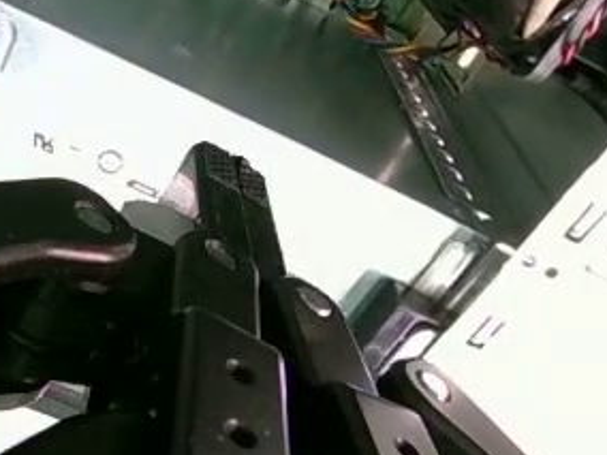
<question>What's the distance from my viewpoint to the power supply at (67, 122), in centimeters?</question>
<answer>20.2 centimeters</answer>
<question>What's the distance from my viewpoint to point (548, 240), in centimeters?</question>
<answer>21.5 centimeters</answer>
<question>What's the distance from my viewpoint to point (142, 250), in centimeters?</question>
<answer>11.8 centimeters</answer>
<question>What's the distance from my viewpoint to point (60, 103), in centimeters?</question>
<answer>20.0 centimeters</answer>
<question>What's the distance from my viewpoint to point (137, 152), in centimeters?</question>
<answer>20.9 centimeters</answer>
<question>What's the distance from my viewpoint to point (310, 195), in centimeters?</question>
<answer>22.0 centimeters</answer>
